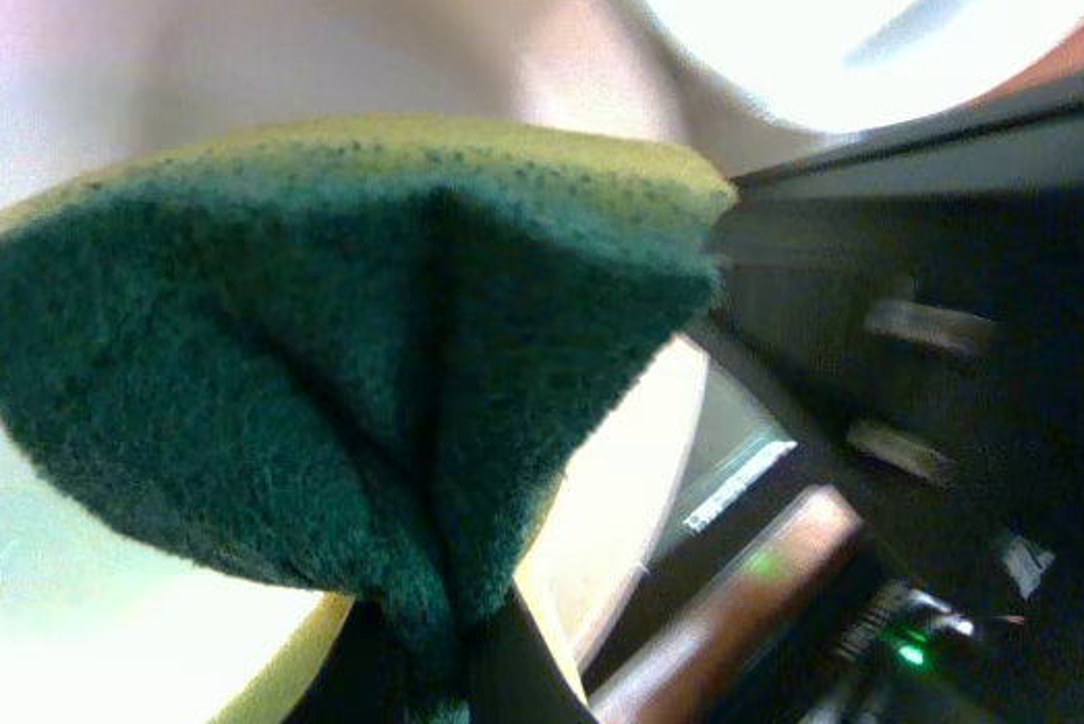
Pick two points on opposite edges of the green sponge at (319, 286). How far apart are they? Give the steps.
Real size ≈ 5.2 cm
Edges: (130, 164), (572, 450)
Size in pixels = sqrt((572 - 130)^2 + (450 - 164)^2) = 526 px
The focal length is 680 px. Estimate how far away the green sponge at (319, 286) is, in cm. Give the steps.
Distance from the camera = focal length * real size / size in pixels = 680 * 5.2 / 526 = 6.7 cm
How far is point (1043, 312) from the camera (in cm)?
6.9
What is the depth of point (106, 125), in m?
0.088
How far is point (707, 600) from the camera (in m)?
0.224
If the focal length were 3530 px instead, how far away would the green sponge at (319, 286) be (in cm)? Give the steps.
Distance from the camera = focal length * real size / size in pixels = 3530 * 5.2 / 526 = 34.9 cm
